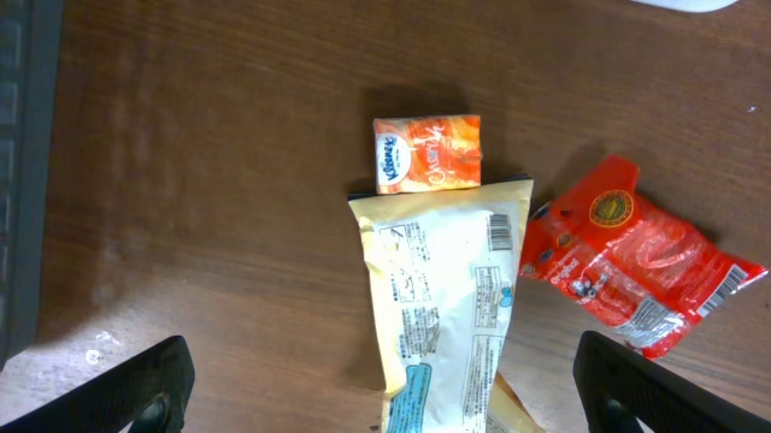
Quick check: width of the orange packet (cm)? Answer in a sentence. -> My estimate is 5.0 centimeters.
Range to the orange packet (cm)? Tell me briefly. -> Close to 27.4 centimeters.
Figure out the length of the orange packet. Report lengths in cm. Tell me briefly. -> About 7.3 centimeters.
